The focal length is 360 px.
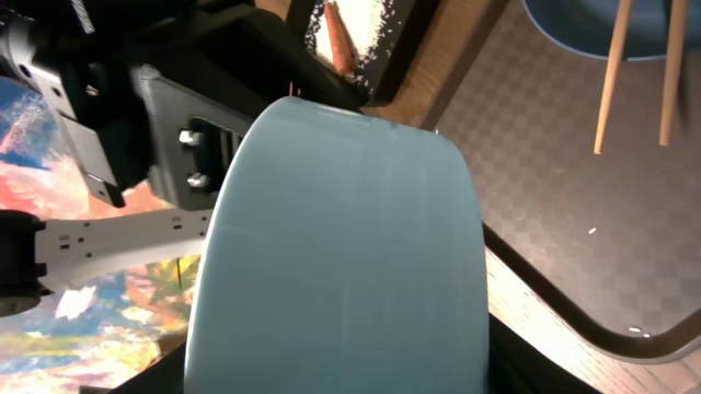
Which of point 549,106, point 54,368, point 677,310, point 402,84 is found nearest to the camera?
point 677,310

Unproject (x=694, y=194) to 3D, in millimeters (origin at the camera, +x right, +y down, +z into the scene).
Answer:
(245, -1, 249)

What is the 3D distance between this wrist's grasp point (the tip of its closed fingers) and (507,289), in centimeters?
31.0

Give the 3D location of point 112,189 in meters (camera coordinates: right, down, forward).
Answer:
(-0.092, -0.002, 0.137)

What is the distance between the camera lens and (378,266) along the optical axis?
60 mm

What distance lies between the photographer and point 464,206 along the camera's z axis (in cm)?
7.0

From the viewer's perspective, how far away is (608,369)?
0.951ft

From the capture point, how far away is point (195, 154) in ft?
0.440

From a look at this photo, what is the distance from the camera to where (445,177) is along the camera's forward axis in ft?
0.242

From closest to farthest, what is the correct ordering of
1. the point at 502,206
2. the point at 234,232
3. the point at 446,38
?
the point at 234,232, the point at 502,206, the point at 446,38

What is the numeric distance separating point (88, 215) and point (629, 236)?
3.679 ft

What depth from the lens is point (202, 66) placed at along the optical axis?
12.0 centimetres

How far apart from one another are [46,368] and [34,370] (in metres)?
0.030

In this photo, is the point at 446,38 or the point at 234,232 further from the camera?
the point at 446,38

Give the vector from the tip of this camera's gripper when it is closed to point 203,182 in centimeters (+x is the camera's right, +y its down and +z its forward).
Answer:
(-5.7, -4.0, 4.7)

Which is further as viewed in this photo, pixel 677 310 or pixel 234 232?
pixel 677 310

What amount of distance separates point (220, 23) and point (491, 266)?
0.335 meters

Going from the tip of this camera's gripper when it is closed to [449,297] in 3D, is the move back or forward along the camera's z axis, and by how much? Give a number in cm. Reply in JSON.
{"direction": "back", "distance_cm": 3.3}

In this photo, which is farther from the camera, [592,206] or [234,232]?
[592,206]

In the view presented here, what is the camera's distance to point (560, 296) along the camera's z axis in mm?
314

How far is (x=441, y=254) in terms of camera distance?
0.064 metres

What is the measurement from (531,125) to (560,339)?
19.8 centimetres

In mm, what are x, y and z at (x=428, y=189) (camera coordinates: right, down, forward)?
(16, -1, 71)

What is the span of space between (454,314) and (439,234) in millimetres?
14

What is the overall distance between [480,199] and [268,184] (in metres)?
0.344

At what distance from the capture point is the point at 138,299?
1260 millimetres

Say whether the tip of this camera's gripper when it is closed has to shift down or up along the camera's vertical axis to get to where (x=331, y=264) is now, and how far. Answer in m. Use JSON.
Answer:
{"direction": "up", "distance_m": 0.023}
